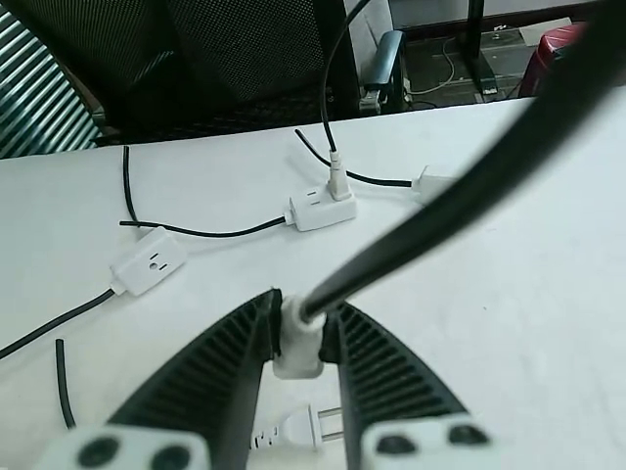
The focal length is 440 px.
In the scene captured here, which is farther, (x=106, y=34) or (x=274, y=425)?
(x=106, y=34)

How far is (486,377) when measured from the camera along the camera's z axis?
240 millimetres

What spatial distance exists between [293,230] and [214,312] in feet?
0.272

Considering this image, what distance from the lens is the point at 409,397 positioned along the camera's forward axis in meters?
0.089

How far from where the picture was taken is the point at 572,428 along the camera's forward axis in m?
0.216

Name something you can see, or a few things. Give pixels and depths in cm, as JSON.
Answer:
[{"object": "white two-prong plug", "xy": [295, 361], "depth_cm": 12.5}]

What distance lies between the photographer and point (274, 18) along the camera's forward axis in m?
0.500

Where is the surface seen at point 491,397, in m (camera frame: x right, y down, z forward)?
(0.096, 0.088, 0.233)

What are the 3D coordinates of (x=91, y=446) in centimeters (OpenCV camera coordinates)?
(-3.5, 3.5, 7.2)

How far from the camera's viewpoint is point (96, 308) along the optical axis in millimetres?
328

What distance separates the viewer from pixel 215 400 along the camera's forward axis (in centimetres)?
8.7

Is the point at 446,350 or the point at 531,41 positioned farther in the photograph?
the point at 531,41

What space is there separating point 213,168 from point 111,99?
35.3cm

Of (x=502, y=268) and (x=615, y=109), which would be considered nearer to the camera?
(x=502, y=268)

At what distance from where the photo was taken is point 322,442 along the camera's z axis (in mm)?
236

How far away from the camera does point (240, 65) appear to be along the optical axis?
0.564m

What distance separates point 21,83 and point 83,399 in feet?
2.011

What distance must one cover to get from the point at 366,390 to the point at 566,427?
7.13 inches
